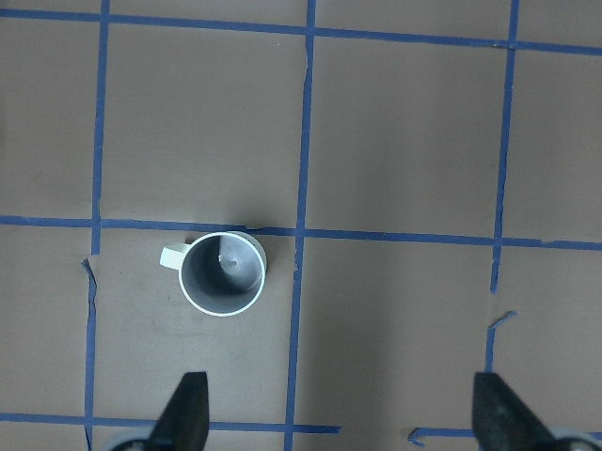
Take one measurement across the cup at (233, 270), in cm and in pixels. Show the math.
True size ≈ 8.8 cm
Opposite edges: (180, 286), (266, 261)
Size in the image = √((266 - 180)² + (286 - 261)²) = 90 px
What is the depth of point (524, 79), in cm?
52.5
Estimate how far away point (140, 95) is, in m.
0.510
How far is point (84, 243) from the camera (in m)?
0.514
